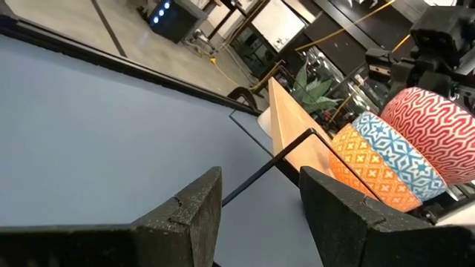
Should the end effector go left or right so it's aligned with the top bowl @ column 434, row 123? right
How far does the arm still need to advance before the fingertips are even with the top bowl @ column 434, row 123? 134 millimeters
